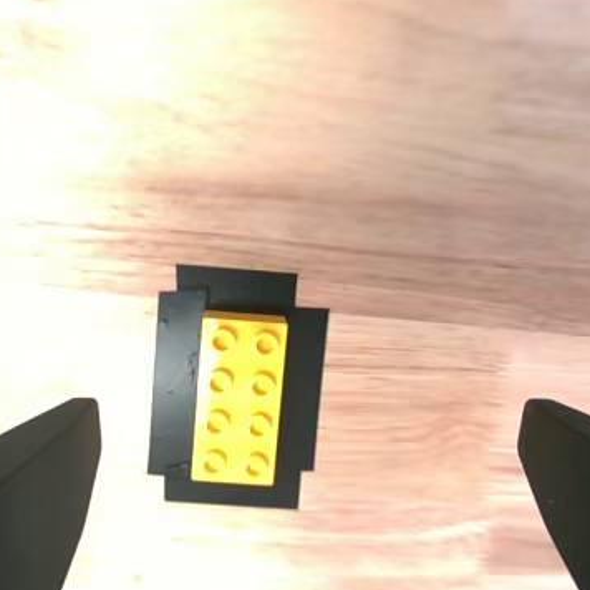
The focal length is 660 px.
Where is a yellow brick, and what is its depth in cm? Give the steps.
Pixel: (244, 347)
Edges: (232, 483), (246, 313)
Span in pixels = √((246 - 232)² + (483 - 313)²) = 171 px
Physical span ≈ 6.7 cm
Distance from the camera = focal length × physical span / span in pixels = 660 × 6.7 / 171 = 25.9 cm
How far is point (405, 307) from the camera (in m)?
0.273
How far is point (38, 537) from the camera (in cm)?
8.3
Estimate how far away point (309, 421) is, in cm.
27.8
